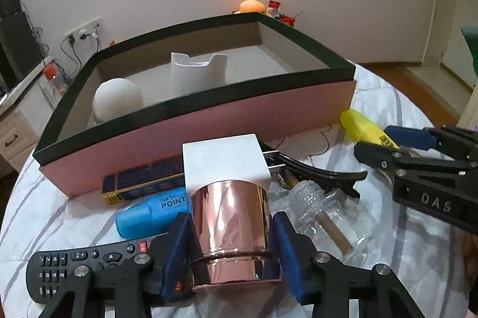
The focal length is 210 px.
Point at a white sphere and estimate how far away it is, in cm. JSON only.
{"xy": [117, 101], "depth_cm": 13.6}
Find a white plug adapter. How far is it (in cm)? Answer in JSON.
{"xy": [224, 160], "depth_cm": 12.7}
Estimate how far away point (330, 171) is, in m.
0.126
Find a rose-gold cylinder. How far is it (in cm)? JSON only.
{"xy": [231, 232], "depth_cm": 9.2}
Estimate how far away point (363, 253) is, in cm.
10.5
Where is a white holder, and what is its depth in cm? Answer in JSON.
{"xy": [199, 74], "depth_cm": 16.9}
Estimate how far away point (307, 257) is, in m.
0.075
